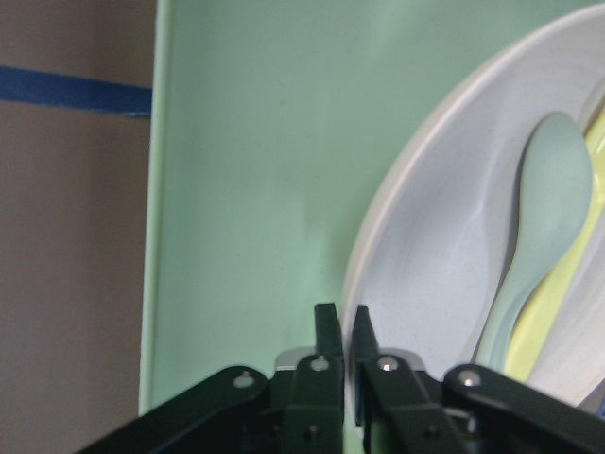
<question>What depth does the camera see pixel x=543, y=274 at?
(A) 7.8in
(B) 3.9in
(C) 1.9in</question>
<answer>A</answer>
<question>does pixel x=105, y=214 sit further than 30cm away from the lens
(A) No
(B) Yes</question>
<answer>A</answer>
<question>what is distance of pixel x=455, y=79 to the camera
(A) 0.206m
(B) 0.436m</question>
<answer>A</answer>
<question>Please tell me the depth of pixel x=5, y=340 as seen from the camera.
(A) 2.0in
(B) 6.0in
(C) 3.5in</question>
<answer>B</answer>
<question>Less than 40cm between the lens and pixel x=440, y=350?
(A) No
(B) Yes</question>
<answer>B</answer>
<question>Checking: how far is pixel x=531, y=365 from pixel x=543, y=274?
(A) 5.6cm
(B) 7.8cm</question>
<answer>A</answer>
